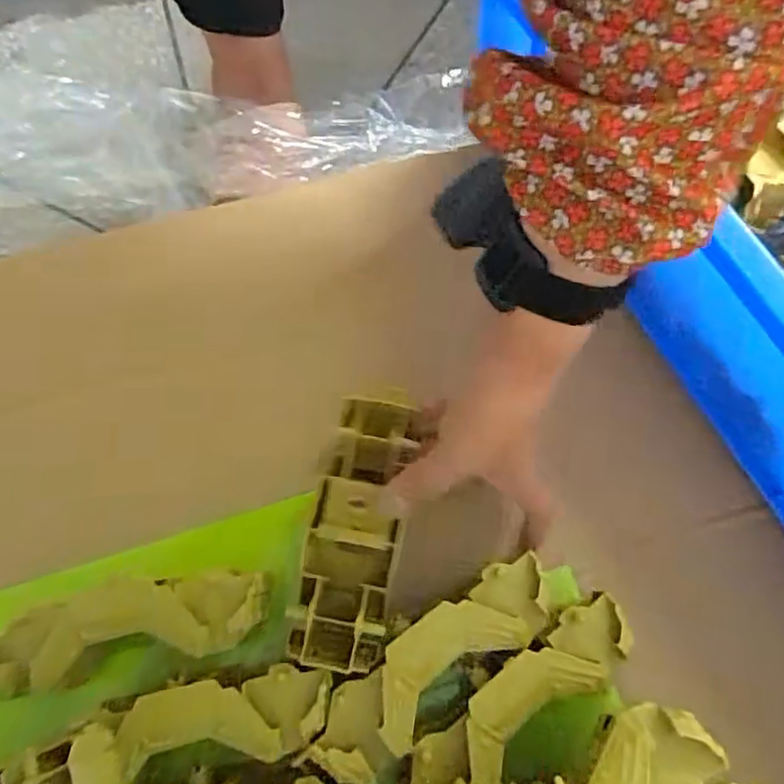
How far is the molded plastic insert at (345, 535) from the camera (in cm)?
40.1
